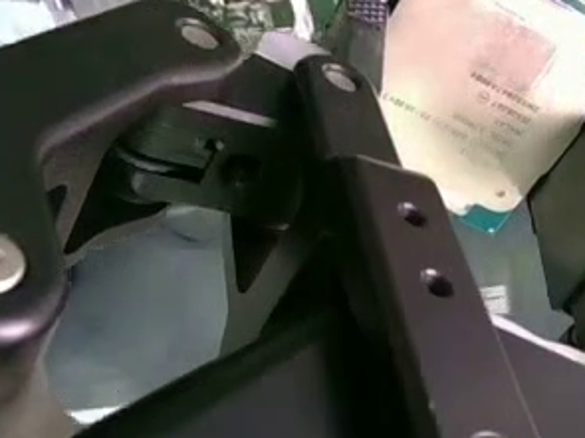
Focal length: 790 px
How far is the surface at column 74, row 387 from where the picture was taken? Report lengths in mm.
Its depth is about 324 mm.
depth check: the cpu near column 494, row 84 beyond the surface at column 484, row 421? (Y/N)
Y
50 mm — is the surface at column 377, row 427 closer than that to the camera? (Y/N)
N
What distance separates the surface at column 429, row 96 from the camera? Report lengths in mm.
142 mm from the camera.
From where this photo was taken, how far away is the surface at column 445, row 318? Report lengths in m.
Approximately 0.08 m.
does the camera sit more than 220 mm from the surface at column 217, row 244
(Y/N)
Y
